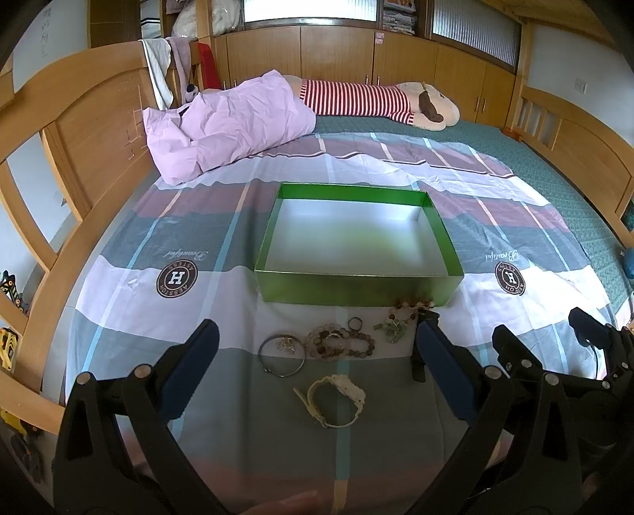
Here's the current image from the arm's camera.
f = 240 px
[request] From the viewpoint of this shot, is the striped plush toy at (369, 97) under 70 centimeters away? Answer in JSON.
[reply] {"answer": false}
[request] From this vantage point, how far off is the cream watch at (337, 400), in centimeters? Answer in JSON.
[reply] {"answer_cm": 24.6}
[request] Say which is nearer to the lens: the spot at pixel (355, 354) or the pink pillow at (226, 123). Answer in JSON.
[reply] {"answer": "spot at pixel (355, 354)"}
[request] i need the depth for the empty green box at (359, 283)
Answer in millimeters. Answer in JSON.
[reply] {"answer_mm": 295}
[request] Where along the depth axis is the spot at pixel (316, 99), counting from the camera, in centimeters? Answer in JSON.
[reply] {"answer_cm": 93.5}
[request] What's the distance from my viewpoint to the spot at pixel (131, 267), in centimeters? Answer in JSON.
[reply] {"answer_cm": 37.6}
